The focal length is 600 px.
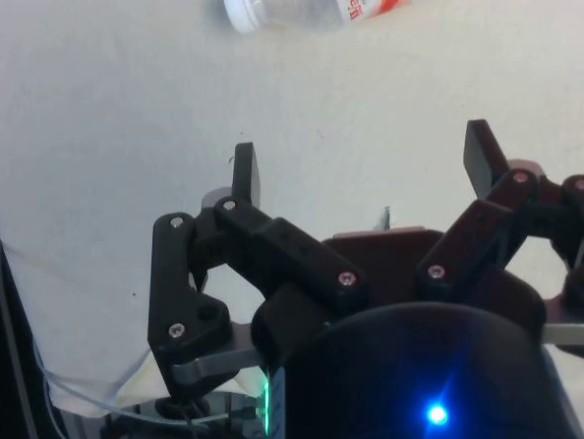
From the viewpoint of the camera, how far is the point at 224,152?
531 millimetres

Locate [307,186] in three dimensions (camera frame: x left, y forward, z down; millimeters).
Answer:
(-14, 557, -31)

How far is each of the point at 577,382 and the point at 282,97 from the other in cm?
55.0

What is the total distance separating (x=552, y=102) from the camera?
0.506m

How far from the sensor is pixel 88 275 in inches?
24.71

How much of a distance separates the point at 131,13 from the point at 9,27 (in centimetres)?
9.4

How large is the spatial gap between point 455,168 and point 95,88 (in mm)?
319

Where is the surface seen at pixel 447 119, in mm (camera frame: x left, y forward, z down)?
(-133, 514, -85)

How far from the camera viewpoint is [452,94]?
1.636ft

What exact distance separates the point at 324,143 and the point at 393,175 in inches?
2.91

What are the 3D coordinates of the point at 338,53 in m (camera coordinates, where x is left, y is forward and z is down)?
(-0.037, 0.474, -0.130)

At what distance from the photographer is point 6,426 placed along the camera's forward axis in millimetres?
960

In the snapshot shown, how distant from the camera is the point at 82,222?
0.582 m

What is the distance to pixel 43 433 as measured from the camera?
836mm

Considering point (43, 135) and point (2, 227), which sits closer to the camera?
point (43, 135)

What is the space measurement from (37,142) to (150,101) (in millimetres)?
110

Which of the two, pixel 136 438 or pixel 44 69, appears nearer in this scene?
pixel 44 69

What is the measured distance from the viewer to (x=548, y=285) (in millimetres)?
649

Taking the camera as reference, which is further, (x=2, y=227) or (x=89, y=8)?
(x=2, y=227)

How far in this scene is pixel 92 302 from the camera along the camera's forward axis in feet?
2.151

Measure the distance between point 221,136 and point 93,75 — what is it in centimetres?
11.3

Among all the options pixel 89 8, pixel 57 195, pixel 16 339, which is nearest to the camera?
pixel 89 8

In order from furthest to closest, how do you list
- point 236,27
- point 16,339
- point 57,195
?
1. point 16,339
2. point 57,195
3. point 236,27
